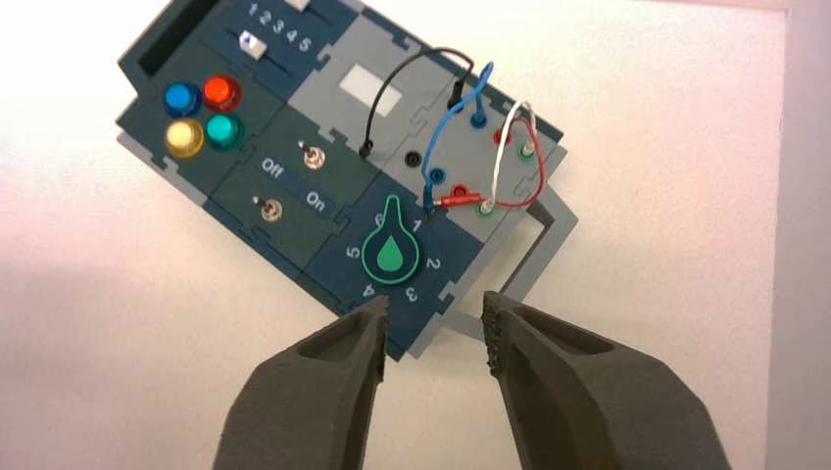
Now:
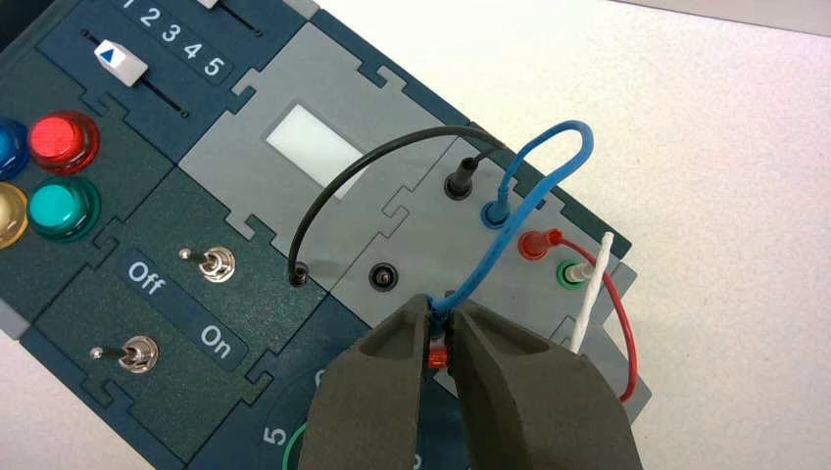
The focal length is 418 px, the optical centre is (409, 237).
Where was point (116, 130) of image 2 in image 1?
[249, 85]
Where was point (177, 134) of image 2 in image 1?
[286, 85]
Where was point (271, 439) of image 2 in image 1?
[351, 254]
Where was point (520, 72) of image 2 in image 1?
[500, 44]
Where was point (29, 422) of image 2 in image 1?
[184, 289]
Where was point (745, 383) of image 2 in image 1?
[666, 245]
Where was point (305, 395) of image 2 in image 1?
[369, 228]
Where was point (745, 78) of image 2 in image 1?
[661, 38]
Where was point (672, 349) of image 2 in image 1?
[614, 224]
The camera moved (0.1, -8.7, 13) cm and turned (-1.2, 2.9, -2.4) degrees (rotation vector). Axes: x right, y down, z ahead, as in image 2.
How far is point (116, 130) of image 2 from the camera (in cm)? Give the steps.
Match in image 1: (249, 85)
Lens distortion: small
With the camera's turn undone = (249, 85) rotated by (1.2, -2.9, 2.4) degrees = (230, 64)
Disparity in x = 230 - 116 = 114 px
Pixels from centre = 230 - 409 = -179 px
Depth = (focal length * move right - pixels from centre * move ahead) / disparity = (418 * 0.1 - (-179) * 13) / 114 = (41.8 - (-2327)) / 114 = 2368.8 / 114 = 20.8 cm
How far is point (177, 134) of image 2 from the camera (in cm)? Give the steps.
Match in image 1: (286, 85)
Lens distortion: small
With the camera's turn undone = (286, 85) rotated by (1.2, -2.9, 2.4) degrees = (268, 67)
Disparity in x = 268 - 177 = 91 px
Pixels from centre = 268 - 409 = -141 px
Depth = (focal length * move right - pixels from centre * move ahead) / disparity = (418 * 0.1 - (-141) * 13) / 91 = (41.8 - (-1833)) / 91 = 1874.8 / 91 = 20.6 cm
